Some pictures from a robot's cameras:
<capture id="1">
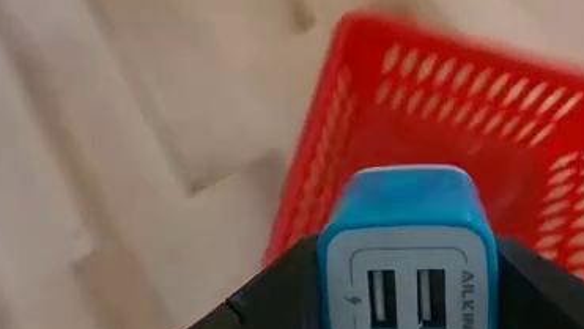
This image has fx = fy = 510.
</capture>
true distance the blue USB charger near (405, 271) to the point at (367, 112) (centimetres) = 14.8
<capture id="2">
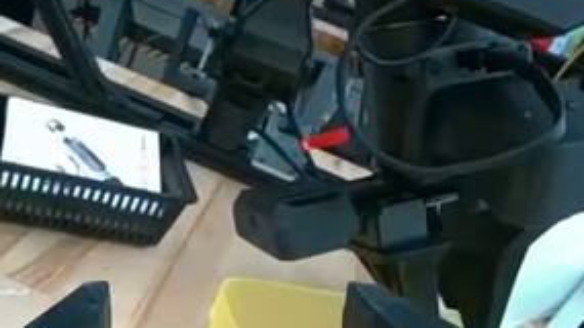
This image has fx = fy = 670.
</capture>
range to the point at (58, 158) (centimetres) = 44.5
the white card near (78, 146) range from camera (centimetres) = 46.5
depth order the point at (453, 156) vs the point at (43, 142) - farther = point at (43, 142)
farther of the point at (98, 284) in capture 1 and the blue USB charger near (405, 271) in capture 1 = point at (98, 284) in capture 1
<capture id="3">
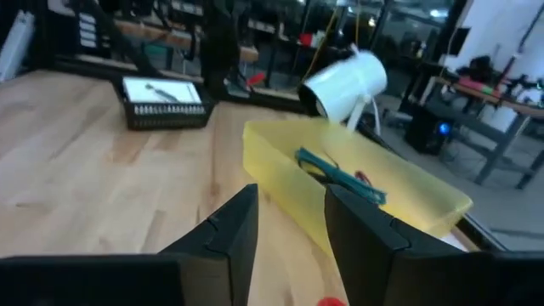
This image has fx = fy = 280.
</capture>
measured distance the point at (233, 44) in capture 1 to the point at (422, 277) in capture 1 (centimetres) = 18.6
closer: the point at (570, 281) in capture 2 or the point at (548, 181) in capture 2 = point at (548, 181) in capture 2
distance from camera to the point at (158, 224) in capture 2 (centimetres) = 46.9
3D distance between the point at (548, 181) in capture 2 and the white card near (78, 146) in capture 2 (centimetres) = 32.4
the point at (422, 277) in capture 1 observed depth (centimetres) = 8.7
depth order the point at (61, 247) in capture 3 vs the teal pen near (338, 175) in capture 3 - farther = teal pen near (338, 175) in capture 3
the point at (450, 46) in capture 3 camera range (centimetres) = 356.5
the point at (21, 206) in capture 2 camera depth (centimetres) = 42.7
